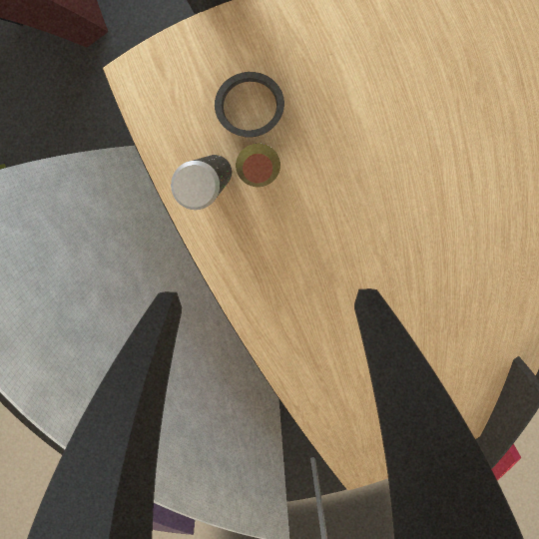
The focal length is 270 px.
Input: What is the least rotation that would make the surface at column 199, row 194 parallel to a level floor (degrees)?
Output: 0
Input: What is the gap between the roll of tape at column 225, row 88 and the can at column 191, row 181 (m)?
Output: 0.038
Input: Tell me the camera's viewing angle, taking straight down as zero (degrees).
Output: 27
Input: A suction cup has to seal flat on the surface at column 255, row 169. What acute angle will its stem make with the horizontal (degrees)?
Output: 90
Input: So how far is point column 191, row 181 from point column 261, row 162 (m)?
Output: 0.074
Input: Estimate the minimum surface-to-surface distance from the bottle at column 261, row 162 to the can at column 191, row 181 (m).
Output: 0.015
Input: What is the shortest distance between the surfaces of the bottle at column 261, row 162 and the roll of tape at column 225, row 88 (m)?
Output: 0.010
